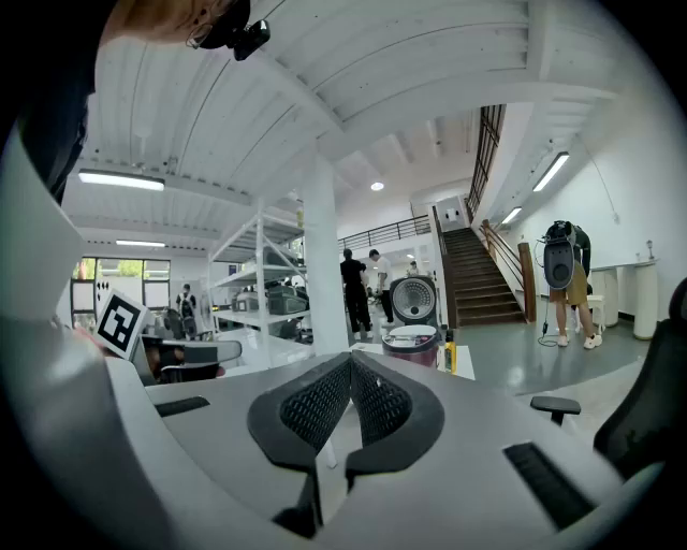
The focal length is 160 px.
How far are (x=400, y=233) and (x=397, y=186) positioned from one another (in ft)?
6.555

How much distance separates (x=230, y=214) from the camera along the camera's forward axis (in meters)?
2.732

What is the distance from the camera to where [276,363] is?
1255mm

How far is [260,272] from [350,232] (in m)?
6.743

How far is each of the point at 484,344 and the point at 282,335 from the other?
129.79 inches

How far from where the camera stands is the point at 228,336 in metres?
1.994

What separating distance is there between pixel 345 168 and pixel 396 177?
2.177 metres

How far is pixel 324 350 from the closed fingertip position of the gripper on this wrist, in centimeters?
141.5

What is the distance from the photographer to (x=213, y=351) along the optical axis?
0.478 ft

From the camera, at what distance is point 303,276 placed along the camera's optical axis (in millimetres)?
1477

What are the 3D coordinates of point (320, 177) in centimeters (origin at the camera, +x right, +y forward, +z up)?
(-31.7, 150.5, 98.1)

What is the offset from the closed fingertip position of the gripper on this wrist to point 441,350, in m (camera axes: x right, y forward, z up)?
(0.437, 0.561, -0.316)

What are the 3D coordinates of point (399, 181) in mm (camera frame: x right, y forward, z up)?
(2018, 6042, 3832)

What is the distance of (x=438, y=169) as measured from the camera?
17.057 ft

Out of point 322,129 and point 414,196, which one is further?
point 414,196

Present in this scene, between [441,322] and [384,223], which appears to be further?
[384,223]

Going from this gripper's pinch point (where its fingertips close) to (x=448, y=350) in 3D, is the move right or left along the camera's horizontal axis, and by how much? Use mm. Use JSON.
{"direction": "right", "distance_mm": 442}

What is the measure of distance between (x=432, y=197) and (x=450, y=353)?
22.270 ft

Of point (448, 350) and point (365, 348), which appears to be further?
point (365, 348)

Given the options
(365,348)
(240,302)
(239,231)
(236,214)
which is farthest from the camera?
(236,214)

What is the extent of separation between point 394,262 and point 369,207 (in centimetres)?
267.7

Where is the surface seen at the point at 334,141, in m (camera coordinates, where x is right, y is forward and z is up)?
(-0.177, 1.415, 1.384)

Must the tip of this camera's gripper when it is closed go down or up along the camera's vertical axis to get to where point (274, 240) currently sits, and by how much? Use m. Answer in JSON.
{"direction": "up", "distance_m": 0.443}

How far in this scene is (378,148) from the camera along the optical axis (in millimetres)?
4830

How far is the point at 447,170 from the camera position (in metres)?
5.059

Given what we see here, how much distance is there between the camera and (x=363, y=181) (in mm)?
6509

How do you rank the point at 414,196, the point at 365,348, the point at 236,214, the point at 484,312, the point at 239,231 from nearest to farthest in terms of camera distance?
the point at 365,348 → the point at 239,231 → the point at 484,312 → the point at 236,214 → the point at 414,196
